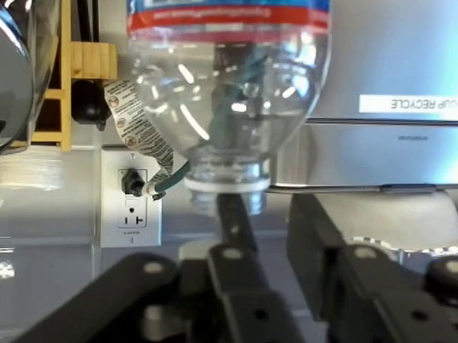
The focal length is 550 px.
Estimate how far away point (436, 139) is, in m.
0.403
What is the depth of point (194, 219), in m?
0.634
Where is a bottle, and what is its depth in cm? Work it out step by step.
Location: (229, 52)
Endpoints: (129, 49), (331, 49)
Size in the image = 331 - 129 = 202 px
Real size ≈ 6.1 cm
Distance = focal length * real size / size in the image = 550 * 6.1 / 202 = 16.6 cm
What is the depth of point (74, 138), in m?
0.594
